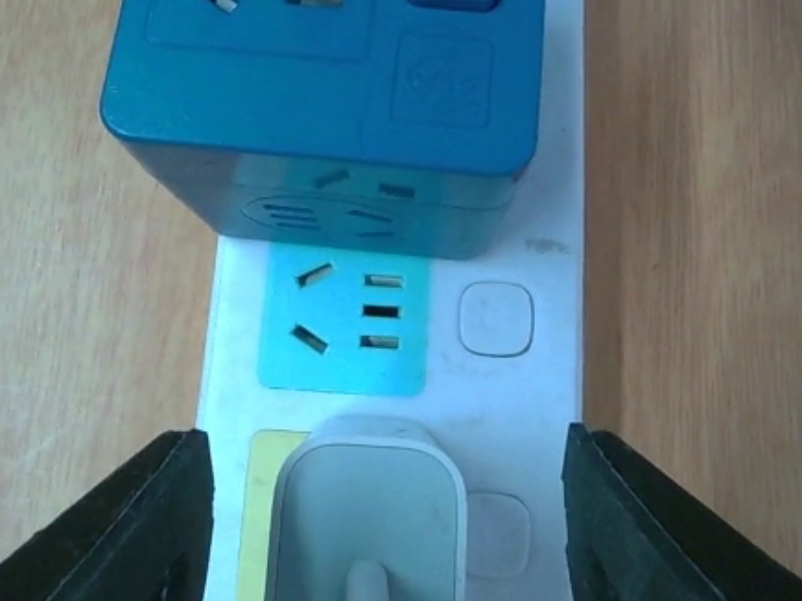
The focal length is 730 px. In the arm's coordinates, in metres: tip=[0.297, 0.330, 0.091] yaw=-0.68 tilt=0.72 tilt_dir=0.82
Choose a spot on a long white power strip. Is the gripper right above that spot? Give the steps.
Long white power strip: pixel (500, 400)
Spot straight below the gripper: (383, 465)
Gap right in the image ≈ 0.026 m
Gap up in the image ≈ 0.009 m
Image right, in the arm's axes = (cos(yaw), sin(yaw)) = (cos(-0.68), sin(-0.68)) = (0.778, -0.629)
Image up, in the arm's axes = (-sin(yaw), cos(yaw)) = (0.629, 0.778)
Move = gap right · image right + gap up · image up = 0.026 · (0.778, -0.629) + 0.009 · (0.629, 0.778) = (0.026, -0.009) m
New position = tip + move = (0.297, 0.330) + (0.026, -0.009) = (0.323, 0.321) m
Length of the move = √(0.026² + (-0.009)²) = 0.028 m
Lined up (within 0.02 m)? 0.028 ≥ 0.02, so no
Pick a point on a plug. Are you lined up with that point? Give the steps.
Plug: pixel (323, 78)
Spot straight below the gripper: (383, 465)
Gap right in the image ≈ -0.009 m
Gap up in the image ≈ 0.049 m
Image right, in the arm's axes = (cos(yaw), sin(yaw)) = (cos(-0.68), sin(-0.68)) = (0.778, -0.629)
Image up, in the arm's axes = (-sin(yaw), cos(yaw)) = (0.629, 0.778)
Move = gap right · image right + gap up · image up = -0.009 · (0.778, -0.629) + 0.049 · (0.629, 0.778) = (0.024, 0.044) m
New position = tip + move = (0.297, 0.330) + (0.024, 0.044) = (0.321, 0.374) m
Length of the move = √(0.024² + 0.044²) = 0.050 m
Lined up (within 0.02 m)? 0.050 ≥ 0.02, so no
